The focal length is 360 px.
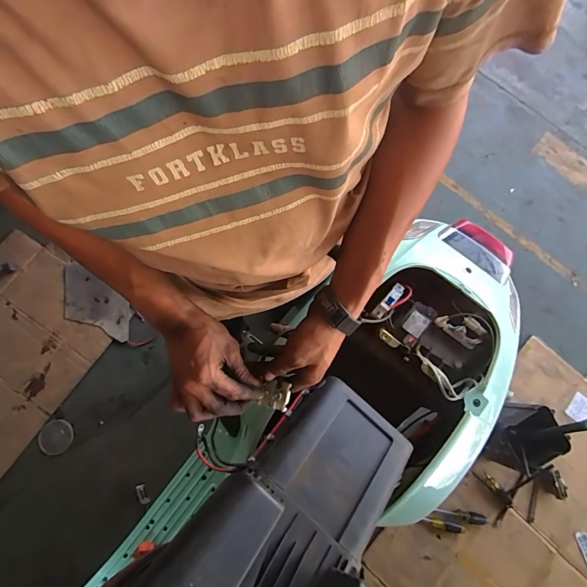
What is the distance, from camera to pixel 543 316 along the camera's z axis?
145.7cm

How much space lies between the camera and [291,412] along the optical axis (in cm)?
62.5

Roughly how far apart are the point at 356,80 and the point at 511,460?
1.347 meters

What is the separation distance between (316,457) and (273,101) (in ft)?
1.669

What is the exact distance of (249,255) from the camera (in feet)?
1.064

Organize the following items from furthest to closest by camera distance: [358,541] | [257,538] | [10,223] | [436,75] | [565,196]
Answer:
[565,196], [10,223], [358,541], [257,538], [436,75]

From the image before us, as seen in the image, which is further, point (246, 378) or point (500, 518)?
point (500, 518)

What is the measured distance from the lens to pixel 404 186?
0.362 metres

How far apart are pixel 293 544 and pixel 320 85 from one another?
524 mm

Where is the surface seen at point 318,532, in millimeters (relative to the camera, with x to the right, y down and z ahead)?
(34, 327, 495)

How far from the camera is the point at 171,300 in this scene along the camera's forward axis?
41.4 cm

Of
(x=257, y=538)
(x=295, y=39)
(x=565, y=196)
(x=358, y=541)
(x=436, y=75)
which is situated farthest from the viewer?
(x=565, y=196)

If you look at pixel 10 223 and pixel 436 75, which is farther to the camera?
pixel 10 223

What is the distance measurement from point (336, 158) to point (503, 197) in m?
1.650

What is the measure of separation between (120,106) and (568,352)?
1.750 m

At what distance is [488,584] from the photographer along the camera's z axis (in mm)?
1234

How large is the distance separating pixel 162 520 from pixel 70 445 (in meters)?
0.613

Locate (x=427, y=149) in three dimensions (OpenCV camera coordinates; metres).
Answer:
(0.128, -0.138, 0.344)

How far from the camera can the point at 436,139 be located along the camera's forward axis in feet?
1.118

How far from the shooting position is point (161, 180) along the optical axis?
243mm

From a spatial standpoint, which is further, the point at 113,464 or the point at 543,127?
the point at 543,127

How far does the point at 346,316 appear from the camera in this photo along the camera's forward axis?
39.7cm

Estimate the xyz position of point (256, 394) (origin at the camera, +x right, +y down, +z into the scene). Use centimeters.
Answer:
(-4.4, 12.0, 43.0)
